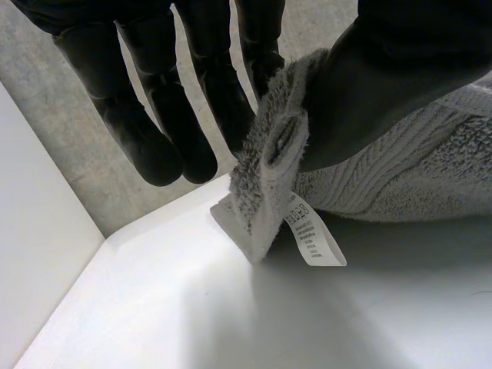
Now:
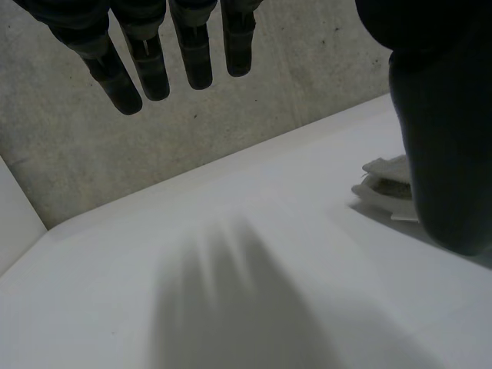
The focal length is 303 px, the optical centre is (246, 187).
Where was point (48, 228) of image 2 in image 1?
[105, 236]
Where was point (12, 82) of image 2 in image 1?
[68, 110]
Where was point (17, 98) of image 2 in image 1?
[72, 123]
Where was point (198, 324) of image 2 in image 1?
[280, 277]
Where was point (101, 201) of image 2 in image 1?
[149, 208]
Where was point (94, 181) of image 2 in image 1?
[142, 191]
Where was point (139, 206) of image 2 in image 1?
[188, 207]
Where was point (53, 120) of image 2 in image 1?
[103, 139]
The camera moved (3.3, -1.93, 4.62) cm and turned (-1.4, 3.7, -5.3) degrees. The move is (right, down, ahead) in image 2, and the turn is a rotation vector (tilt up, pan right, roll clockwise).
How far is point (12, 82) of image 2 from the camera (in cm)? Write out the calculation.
Same point in image 1: (68, 110)
Lens distortion: small
Without the rotation = (68, 110) rotated by (1.4, -3.7, 5.3) degrees = (48, 81)
Disparity in x = 48 - 12 = 36 px
Pixels from centre = 48 - 246 = -198 px
Depth = (focal length * move right - pixels from centre * move ahead) / disparity = (303 * 3.3 - (-198) * 4.62) / 36 = (999.9 - (-914.76)) / 36 = 1914.66 / 36 = 53.2 cm
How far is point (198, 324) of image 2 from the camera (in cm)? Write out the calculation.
Same point in image 1: (280, 277)
Lens distortion: small
Without the rotation = (280, 277) rotated by (1.4, -3.7, 5.3) degrees = (252, 270)
Disparity in x = 252 - 198 = 54 px
Pixels from centre = 252 - 246 = 6 px
Depth = (focal length * move right - pixels from centre * move ahead) / disparity = (303 * 3.3 - 6 * 4.62) / 54 = (999.9 - 27.72) / 54 = 972.18 / 54 = 18.0 cm
